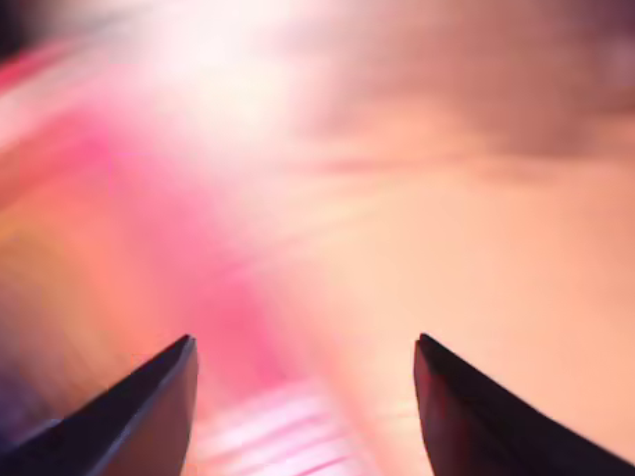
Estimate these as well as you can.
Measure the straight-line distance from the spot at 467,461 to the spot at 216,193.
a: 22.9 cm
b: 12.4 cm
a: 22.9 cm
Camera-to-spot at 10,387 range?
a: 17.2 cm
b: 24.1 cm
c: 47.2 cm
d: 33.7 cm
d: 33.7 cm
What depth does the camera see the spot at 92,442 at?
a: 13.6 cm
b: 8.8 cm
b: 8.8 cm
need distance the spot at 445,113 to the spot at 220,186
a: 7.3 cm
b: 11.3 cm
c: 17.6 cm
b: 11.3 cm
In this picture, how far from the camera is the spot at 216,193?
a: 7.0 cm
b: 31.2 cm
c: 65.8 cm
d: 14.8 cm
b: 31.2 cm
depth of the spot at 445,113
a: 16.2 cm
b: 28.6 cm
b: 28.6 cm
